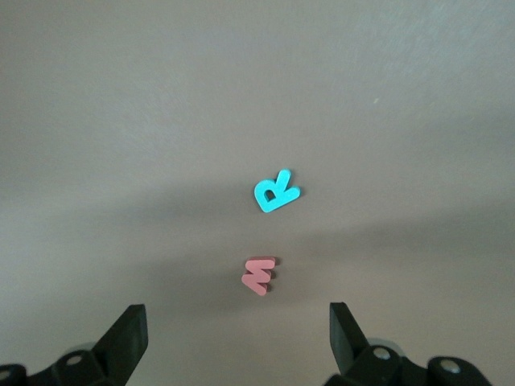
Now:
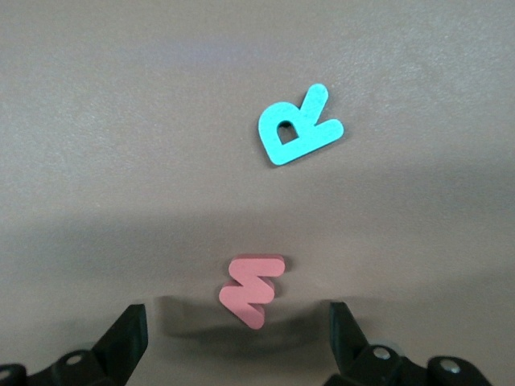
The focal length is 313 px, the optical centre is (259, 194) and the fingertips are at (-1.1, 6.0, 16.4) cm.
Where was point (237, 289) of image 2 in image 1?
[250, 275]
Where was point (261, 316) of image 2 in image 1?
[264, 289]
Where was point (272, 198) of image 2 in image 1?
[265, 227]
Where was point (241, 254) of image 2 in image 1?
[251, 257]
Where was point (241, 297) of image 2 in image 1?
[253, 280]
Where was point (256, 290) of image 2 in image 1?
[260, 276]
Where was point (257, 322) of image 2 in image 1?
[262, 292]
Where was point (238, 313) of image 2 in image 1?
[252, 287]
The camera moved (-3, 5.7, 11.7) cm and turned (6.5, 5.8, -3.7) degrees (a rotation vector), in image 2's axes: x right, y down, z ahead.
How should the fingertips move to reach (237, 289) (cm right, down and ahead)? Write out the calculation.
Match in image 1: (250, 275)
Lens distortion: small
Without the rotation = (250, 275) rotated by (-6.5, -5.8, 3.7) degrees = (210, 313)
Shift in x = 210 − 237 = -27 px
Pixels from centre = 210 − 259 = -49 px
Depth = (focal length × move right − pixels from centre × move ahead) / shift = (313 × (-3) − (-49) × 11.7) / (-27) = (-939 − (-573.3)) / (-27) = -365.7 / (-27) = 13.5 cm
Right of the camera = (x − centre x) × depth / focal length = (237 − 259) × 13.5 / 313 = -0.9 cm
Down from the camera = (y − centre y) × depth / focal length = (289 − 194) × 13.5 / 313 = 4.1 cm
From the fingertips = (right, down, depth) − fingertips = (-0.9, 4.1, 13.5) − (-1.1, 6.0, 16.4) = (0.2, -1.9, -2.9) cm
Is that point where the fingertips would close? no
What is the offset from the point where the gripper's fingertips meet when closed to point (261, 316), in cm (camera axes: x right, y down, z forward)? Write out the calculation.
Match in image 1: (264, 289)
Lens distortion: small
Without the rotation = (264, 289) rotated by (-6.5, -5.8, 3.7) degrees = (224, 329)
Shift in x = 224 − 261 = -37 px
Pixels from centre = 224 − 259 = -35 px
Depth = (focal length × move right − pixels from centre × move ahead) / shift = (313 × (-3) − (-35) × 11.7) / (-37) = (-939 − (-409.5)) / (-37) = -529.5 / (-37) = 14.3 cm
Right of the camera = (x − centre x) × depth / focal length = (261 − 259) × 14.3 / 313 = 0.1 cm
Down from the camera = (y − centre y) × depth / focal length = (316 − 194) × 14.3 / 313 = 5.6 cm
From the fingertips = (right, down, depth) − fingertips = (0.1, 5.6, 14.3) − (-1.1, 6.0, 16.4) = (1.2, -0.4, -2.1) cm
Is that point where the fingertips would close? yes
